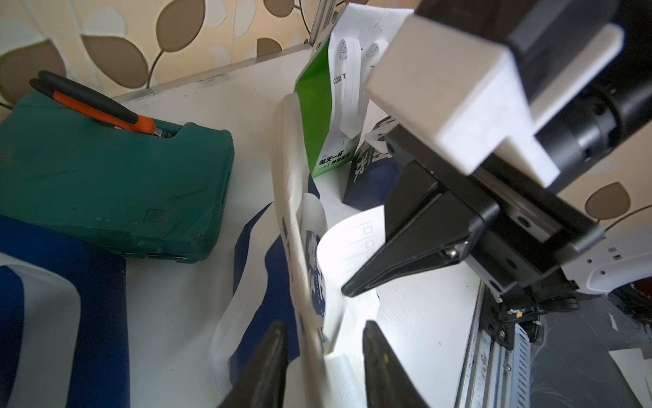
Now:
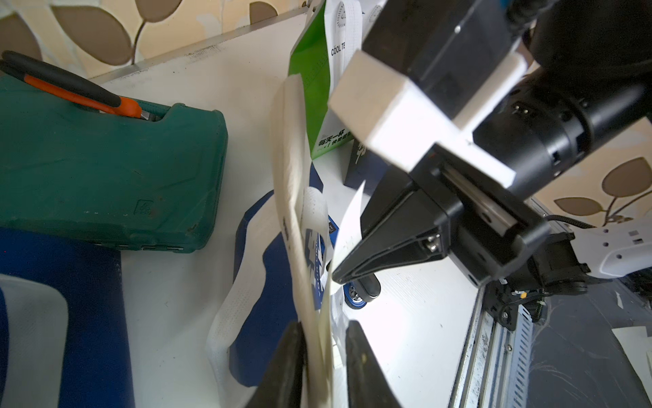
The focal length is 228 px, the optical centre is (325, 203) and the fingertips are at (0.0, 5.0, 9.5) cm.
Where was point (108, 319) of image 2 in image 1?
[113, 323]
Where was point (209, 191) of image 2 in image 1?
[215, 203]
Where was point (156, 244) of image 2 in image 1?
[162, 252]
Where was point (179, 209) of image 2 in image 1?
[186, 219]
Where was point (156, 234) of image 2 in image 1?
[163, 241]
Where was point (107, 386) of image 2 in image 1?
[109, 389]
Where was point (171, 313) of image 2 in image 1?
[172, 325]
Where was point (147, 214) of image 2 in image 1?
[155, 222]
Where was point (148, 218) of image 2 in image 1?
[156, 226]
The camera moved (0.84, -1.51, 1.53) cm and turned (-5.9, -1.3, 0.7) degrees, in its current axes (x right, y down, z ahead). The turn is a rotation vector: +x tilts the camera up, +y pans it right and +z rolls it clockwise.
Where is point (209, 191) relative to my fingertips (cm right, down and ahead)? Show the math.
In image 1: (215, 203)
Lens distortion: small
With the camera's turn undone = (215, 203) rotated by (5.9, 1.3, -0.7) degrees = (221, 181)
Shift in x = 221 - 209 = 12 px
Pixels from centre = 221 - 325 = -104 px
Depth = (focal length * move right - pixels from centre * move ahead) / shift = (228 * 0.84 - (-104) * 1.53) / 12 = (191.52 - (-159.12)) / 12 = 350.64 / 12 = 29.2 cm
Right of the camera = (x - centre x) * depth / focal length = (209 - 325) * 29.2 / 228 = -14.9 cm
Down from the camera = (y - centre y) * depth / focal length = (191 - 203) * 29.2 / 228 = -1.5 cm
Offset = (right, down, depth) - fingertips = (-14.9, -1.5, 29.2) - (0.0, 5.0, 9.5) = (-14.9, -6.5, 19.7) cm
Would closing now pinch that exact spot? no
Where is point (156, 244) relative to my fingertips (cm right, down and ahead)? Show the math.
In image 1: (162, 252)
Lens distortion: small
With the camera's turn undone = (162, 252) rotated by (5.9, 1.3, -0.7) degrees = (173, 229)
Shift in x = 173 - 156 = 17 px
Pixels from centre = 173 - 325 = -152 px
Depth = (focal length * move right - pixels from centre * move ahead) / shift = (228 * 0.84 - (-152) * 1.53) / 17 = (191.52 - (-232.56)) / 17 = 424.08 / 17 = 24.9 cm
Right of the camera ≈ -18.5 cm
Down from the camera ≈ 4.2 cm
Offset = (right, down, depth) - fingertips = (-18.5, 4.2, 24.9) - (0.0, 5.0, 9.5) = (-18.5, -0.8, 15.4) cm
Would closing now pinch that exact spot? no
